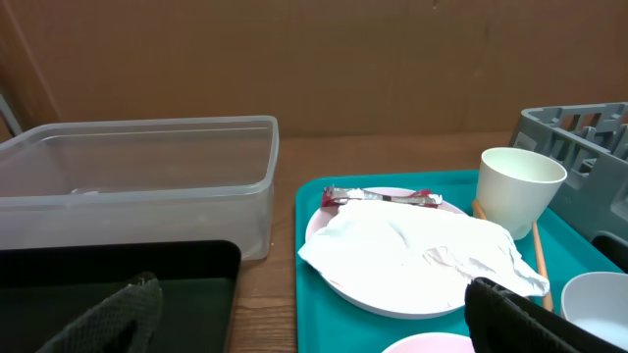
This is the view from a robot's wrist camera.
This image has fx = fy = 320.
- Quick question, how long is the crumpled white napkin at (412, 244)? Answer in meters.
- 0.208 m
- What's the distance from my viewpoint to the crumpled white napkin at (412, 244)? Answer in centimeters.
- 29.6 cm
